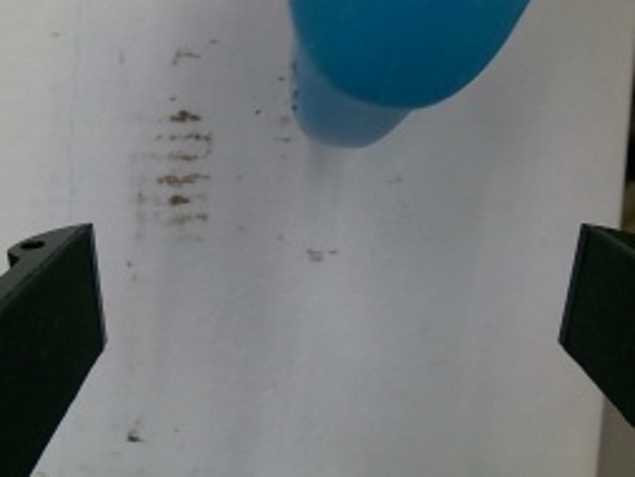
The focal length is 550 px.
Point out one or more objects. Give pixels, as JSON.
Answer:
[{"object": "bottle", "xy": [402, 23]}]

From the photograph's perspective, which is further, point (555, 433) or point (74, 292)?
point (555, 433)

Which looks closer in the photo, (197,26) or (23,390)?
(23,390)

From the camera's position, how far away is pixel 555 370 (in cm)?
30.9

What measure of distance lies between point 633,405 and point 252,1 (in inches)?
10.64

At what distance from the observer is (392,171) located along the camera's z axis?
0.983 feet

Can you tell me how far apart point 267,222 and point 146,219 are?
0.067m

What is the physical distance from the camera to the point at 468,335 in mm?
305

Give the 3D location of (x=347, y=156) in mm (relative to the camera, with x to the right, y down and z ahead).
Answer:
(16, -44, 298)

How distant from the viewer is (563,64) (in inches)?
11.84

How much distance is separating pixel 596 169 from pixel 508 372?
0.396 feet

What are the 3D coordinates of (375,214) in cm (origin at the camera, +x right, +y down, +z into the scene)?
(3.1, -1.3, 30.0)

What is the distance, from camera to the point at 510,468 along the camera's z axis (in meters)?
0.310

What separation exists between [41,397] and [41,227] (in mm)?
245

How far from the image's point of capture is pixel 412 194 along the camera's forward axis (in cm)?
30.1

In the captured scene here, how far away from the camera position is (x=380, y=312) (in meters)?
0.302

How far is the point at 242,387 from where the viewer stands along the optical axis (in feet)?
0.989
